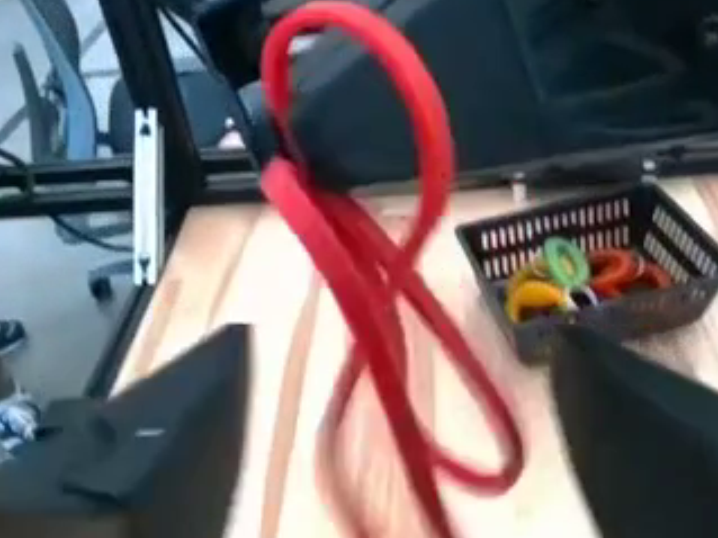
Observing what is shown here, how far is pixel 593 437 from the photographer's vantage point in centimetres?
9.3

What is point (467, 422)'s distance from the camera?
0.473m

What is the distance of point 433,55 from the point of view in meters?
0.094

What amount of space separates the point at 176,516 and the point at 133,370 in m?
0.496

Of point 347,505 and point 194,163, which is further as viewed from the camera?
point 194,163

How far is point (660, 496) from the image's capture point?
0.079 m

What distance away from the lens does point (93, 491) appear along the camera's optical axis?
5.9cm

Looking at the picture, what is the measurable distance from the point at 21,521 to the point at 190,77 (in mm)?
668

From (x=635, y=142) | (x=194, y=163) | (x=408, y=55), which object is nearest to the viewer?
(x=408, y=55)

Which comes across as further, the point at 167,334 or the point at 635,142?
the point at 167,334

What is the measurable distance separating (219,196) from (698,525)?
0.656 meters

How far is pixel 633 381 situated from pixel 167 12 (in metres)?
0.580

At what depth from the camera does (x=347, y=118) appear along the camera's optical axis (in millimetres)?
90

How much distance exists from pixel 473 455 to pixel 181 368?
1.280ft

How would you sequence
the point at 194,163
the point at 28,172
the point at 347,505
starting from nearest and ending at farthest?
the point at 347,505 → the point at 194,163 → the point at 28,172

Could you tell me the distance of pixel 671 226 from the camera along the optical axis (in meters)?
0.537

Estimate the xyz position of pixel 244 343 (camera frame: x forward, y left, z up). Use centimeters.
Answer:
(10.0, 1.6, -1.0)

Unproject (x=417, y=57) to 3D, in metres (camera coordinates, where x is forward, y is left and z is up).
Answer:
(0.092, -0.007, 0.027)

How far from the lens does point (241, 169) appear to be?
0.719 m

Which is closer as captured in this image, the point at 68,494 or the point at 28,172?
the point at 68,494

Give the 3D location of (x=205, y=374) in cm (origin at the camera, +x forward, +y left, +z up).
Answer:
(8.5, 1.8, -1.2)

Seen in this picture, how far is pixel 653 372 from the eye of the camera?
0.089 m
